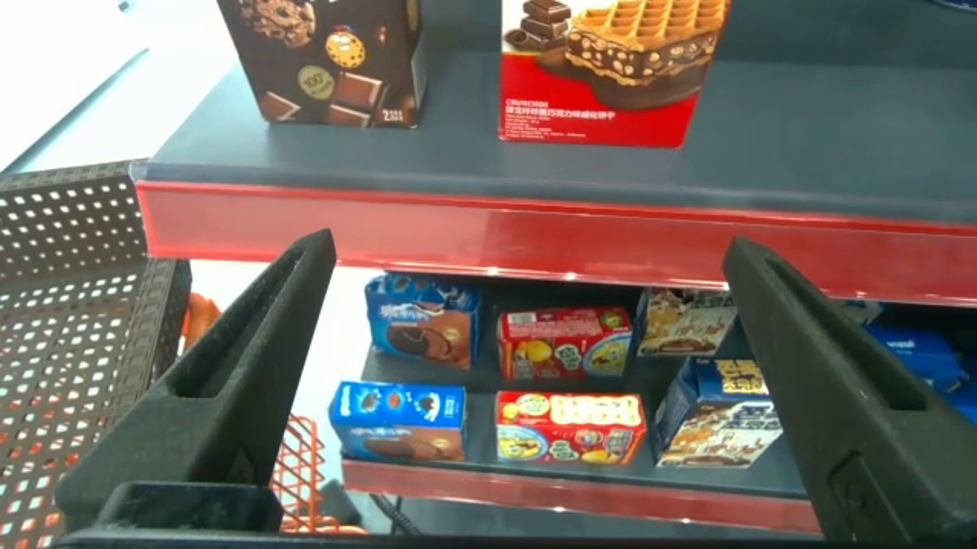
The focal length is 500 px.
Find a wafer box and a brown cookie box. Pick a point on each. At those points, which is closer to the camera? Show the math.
Wafer box: pixel (605, 58), depth ~ 22.0 cm
Brown cookie box: pixel (351, 84), depth ~ 25.2 cm
Compare the depths: 22.0 < 25.2
Answer: wafer box
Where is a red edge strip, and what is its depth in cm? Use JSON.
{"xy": [412, 481], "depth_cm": 54.4}
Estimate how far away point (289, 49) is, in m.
0.24
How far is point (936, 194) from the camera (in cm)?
23.8
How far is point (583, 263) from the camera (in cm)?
25.2
